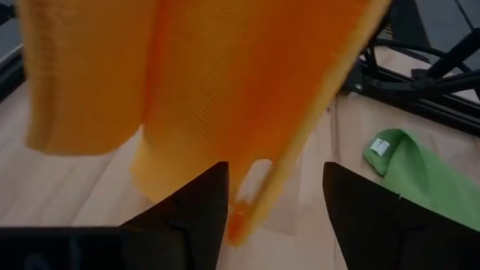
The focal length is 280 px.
To be level with the small white tag, the gripper must still advance 26.2 cm.
The remaining forward travel before the fingers are even with the mid-green towel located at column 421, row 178 is 22.0 cm.
The lateral offset of the small white tag from the gripper fingertips is 16.4 cm to the right.
Relative to my fingers, the mid-green towel is on my right.
